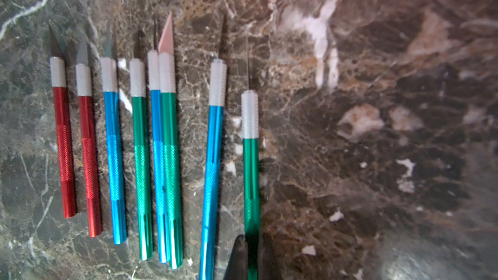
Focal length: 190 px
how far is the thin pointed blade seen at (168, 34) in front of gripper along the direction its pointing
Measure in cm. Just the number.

5.9

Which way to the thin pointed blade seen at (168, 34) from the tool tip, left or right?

left

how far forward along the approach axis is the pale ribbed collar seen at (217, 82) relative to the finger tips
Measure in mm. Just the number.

34

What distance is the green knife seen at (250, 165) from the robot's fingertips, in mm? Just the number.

36

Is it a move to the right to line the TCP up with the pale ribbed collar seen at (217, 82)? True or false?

False

